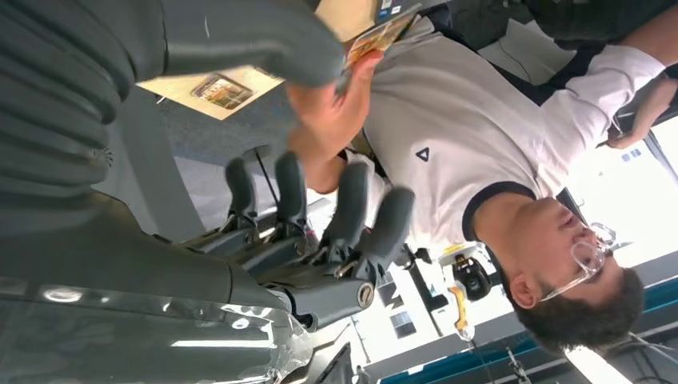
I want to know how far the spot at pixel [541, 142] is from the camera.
670 mm.
